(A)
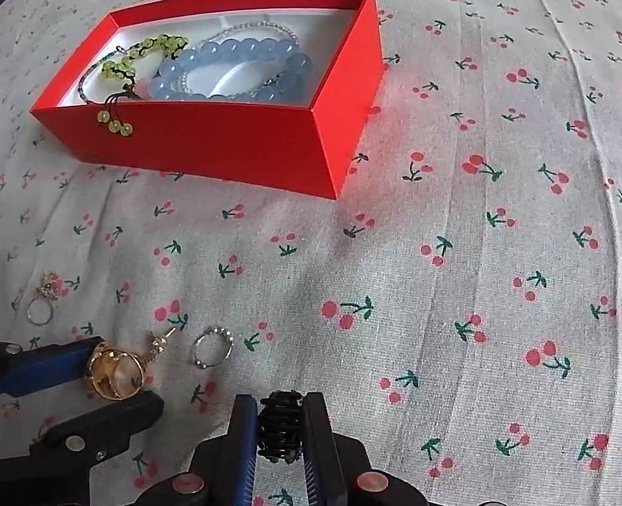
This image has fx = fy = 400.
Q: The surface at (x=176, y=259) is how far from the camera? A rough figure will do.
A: About 7 in
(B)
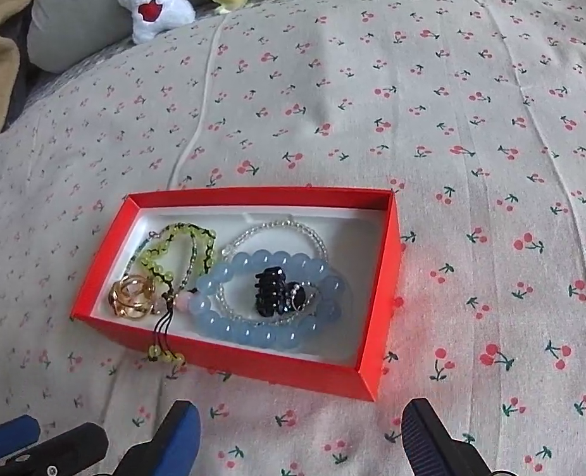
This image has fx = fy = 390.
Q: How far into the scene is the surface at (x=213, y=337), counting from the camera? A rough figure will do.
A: About 7 in
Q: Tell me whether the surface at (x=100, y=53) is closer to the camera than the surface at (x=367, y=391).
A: No
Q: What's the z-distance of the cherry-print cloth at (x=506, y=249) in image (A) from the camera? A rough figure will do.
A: About 6 in
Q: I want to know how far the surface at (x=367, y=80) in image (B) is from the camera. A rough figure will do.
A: About 13 in
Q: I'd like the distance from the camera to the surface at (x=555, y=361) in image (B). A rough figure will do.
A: About 6 in
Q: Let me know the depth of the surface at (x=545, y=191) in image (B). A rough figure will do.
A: About 9 in
